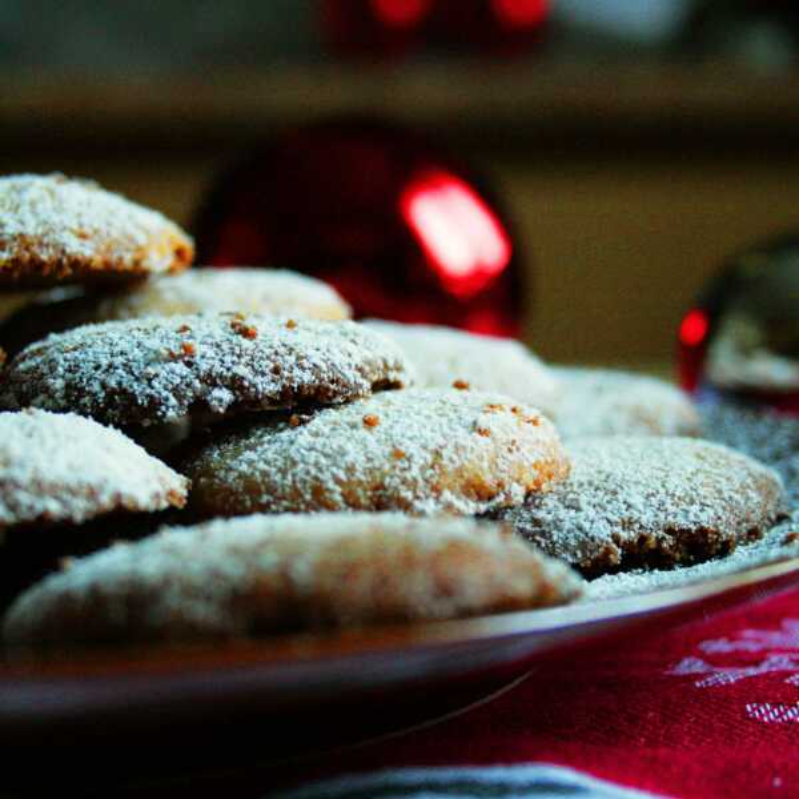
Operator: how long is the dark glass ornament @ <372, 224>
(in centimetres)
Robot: 6.8
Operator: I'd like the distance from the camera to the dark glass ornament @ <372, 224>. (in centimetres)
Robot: 37.7
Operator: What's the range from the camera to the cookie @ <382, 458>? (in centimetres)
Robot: 22.4
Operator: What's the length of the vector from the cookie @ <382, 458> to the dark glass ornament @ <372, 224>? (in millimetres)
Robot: 160
